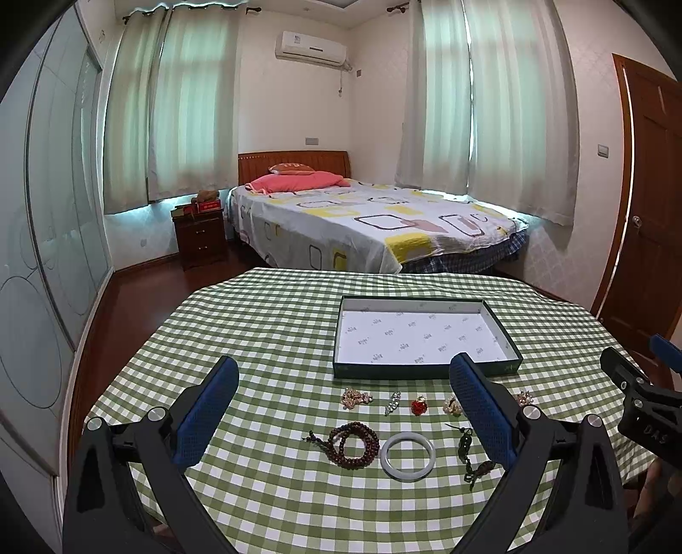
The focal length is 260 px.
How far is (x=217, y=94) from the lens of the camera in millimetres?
1771

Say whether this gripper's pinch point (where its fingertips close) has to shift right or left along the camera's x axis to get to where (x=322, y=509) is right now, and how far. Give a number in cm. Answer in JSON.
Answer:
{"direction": "left", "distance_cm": 2.3}

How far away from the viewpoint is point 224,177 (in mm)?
2156

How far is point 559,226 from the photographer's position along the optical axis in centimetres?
135.4

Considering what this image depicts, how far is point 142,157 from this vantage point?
1.558 meters

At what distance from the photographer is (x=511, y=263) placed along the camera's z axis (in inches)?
68.74

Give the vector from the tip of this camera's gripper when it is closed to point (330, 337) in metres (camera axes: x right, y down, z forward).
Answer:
(-0.025, 0.066, 0.365)

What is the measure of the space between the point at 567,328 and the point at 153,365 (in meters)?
0.945

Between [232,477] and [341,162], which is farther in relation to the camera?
[341,162]

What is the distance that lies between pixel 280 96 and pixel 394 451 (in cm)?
307.5

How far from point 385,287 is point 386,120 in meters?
2.423

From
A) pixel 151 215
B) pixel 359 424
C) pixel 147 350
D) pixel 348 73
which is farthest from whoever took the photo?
pixel 348 73

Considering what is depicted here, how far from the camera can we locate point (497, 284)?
73.3 centimetres

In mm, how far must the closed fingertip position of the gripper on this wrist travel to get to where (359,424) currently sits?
236

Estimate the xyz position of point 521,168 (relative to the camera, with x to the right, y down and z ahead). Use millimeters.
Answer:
(1239, -807, 1378)

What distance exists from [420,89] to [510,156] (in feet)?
3.427

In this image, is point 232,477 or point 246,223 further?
point 246,223

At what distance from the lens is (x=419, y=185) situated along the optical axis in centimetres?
217.6

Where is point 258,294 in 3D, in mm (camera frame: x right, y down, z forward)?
(-219, 24, 641)

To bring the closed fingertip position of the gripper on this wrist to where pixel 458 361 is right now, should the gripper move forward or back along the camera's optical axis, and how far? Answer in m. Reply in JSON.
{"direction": "back", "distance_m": 0.025}

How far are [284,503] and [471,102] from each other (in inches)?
95.87

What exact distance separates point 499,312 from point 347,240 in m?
0.585

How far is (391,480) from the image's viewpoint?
0.240 metres

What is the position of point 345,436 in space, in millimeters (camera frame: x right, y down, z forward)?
(2, 196, 298)

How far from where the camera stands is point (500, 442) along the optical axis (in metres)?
0.063

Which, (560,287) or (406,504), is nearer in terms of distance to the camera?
(406,504)

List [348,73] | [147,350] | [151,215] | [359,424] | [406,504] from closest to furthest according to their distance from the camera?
[406,504], [359,424], [147,350], [151,215], [348,73]
